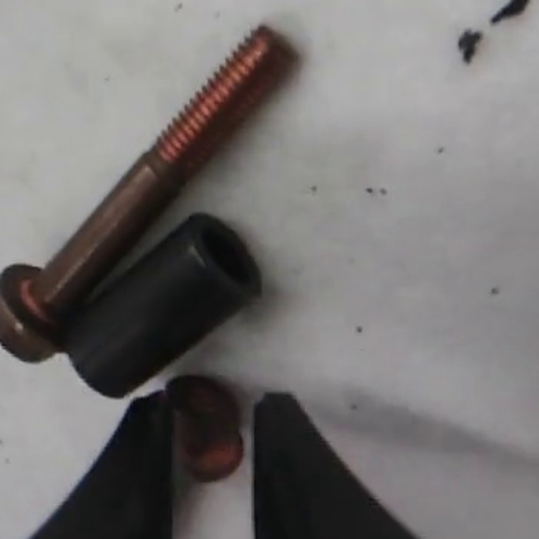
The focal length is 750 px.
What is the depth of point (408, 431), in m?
0.128
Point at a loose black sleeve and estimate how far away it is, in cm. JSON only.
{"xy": [164, 307], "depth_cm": 12.1}
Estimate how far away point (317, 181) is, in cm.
12.3
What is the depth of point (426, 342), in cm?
12.3
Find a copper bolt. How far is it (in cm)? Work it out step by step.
Location: (209, 427)
Edges: (198, 376), (218, 479)
Apparent size = √((218 − 198)² + (479 − 376)²) = 105 px
Actual size ≈ 1.8 cm
Distance = focal length × actual size ÷ apparent size = 750 × 1.8 ÷ 105 = 12.9 cm
